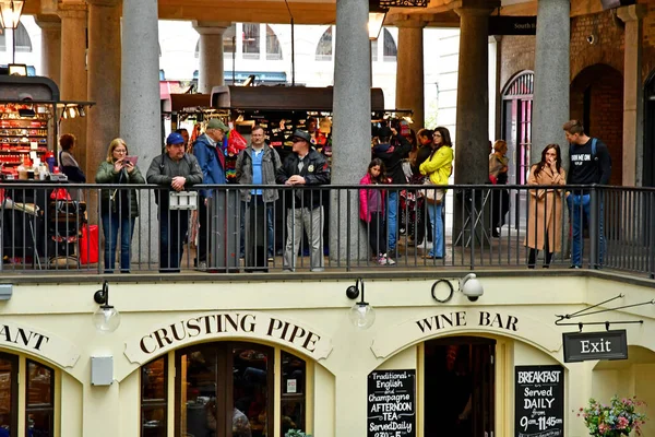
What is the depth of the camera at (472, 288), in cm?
1556.2
